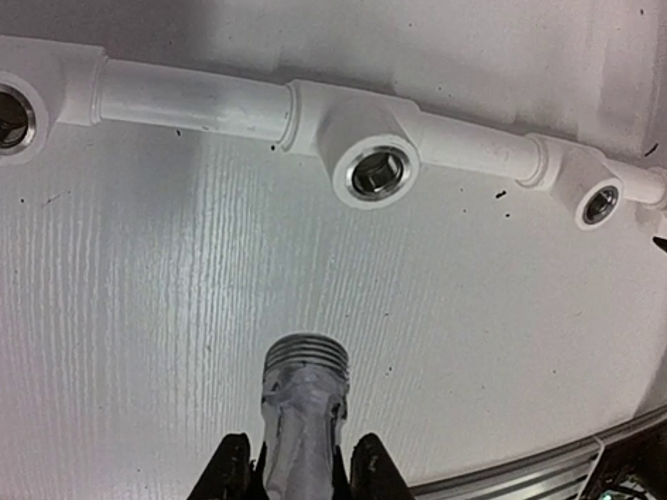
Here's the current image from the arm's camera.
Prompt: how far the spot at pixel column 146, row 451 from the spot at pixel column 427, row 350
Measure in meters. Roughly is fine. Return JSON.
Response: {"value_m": 0.19}

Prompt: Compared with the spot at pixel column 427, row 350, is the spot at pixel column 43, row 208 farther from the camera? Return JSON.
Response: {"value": false}

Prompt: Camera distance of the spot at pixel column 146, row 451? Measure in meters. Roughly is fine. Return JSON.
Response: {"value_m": 0.26}

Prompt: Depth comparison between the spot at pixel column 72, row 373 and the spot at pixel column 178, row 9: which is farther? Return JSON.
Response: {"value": "spot at pixel column 72, row 373"}

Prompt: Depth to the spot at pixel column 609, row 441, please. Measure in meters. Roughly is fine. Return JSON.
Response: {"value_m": 0.44}

